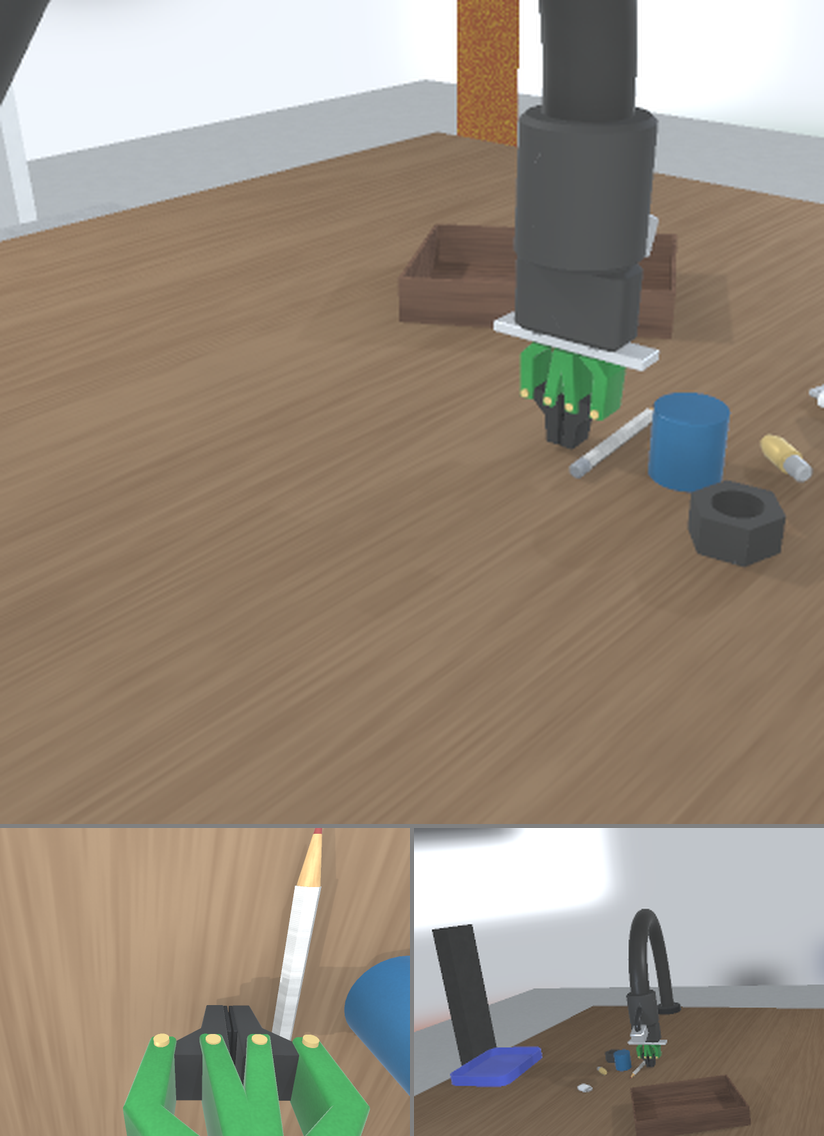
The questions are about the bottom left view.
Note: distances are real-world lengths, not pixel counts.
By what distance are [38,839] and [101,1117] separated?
12.4cm

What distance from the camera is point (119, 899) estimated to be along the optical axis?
0.09m

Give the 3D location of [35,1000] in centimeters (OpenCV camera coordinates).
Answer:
(-6.8, 0.8, 10.6)

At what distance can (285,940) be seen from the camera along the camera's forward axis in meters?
0.10

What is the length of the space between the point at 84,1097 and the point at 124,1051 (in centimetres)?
3.6

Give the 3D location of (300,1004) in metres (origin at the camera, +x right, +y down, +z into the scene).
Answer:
(0.038, 0.009, 0.106)

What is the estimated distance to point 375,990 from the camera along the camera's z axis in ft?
0.30

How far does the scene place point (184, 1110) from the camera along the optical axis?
0.13m

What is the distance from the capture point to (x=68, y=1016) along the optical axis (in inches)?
4.27

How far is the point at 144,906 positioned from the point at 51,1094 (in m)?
0.10

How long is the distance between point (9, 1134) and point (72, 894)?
134 mm

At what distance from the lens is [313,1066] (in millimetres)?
68

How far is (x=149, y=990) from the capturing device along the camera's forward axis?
0.340 feet

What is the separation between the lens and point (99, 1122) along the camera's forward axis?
135 millimetres

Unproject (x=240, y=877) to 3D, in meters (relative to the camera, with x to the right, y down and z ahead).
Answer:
(0.011, -0.034, 0.086)

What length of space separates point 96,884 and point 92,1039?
0.210 feet

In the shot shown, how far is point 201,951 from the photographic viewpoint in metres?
0.10
